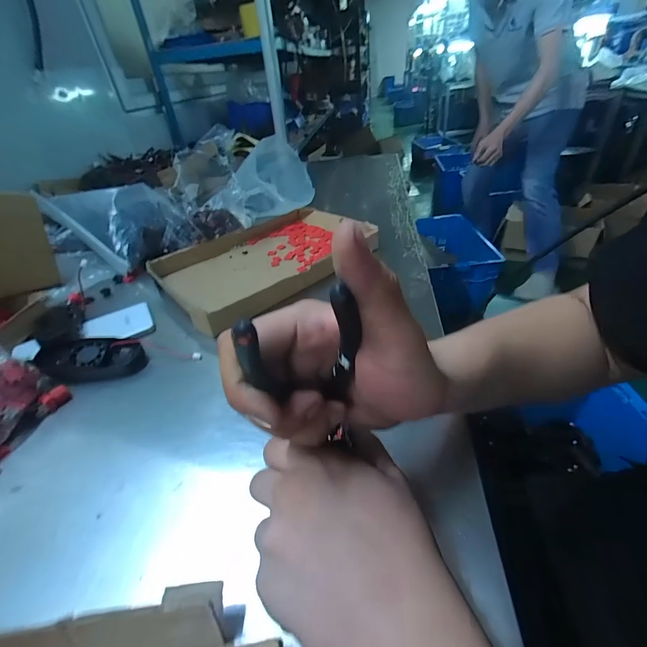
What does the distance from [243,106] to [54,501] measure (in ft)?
5.451

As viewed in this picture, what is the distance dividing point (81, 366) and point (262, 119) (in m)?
1.585

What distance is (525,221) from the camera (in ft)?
6.791

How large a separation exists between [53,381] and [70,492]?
0.122m

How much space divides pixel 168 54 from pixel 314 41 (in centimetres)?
133.6

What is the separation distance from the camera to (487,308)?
1654 mm

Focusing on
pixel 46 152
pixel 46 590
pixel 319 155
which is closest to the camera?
pixel 46 590

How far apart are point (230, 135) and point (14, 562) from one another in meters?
1.299

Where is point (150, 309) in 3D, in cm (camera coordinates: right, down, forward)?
(-24.7, -2.0, 47.1)

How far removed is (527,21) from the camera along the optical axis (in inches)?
52.00

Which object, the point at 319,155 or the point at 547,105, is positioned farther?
the point at 319,155

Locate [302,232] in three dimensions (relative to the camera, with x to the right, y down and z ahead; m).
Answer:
(-0.041, -0.175, 0.636)

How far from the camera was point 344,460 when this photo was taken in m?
0.190

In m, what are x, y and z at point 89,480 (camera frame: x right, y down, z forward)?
(-0.227, 0.152, 0.320)

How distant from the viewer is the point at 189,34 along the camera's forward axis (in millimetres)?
1071

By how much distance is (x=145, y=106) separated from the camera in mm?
1119

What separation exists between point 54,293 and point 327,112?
2216 millimetres

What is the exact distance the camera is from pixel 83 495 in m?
0.312

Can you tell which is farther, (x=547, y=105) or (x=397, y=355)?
(x=547, y=105)

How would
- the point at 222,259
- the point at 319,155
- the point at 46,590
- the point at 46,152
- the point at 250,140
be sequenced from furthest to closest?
the point at 319,155, the point at 46,152, the point at 250,140, the point at 222,259, the point at 46,590

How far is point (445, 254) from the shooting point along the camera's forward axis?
209.3 cm

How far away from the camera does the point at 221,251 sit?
598 mm

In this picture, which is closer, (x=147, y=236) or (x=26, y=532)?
(x=26, y=532)
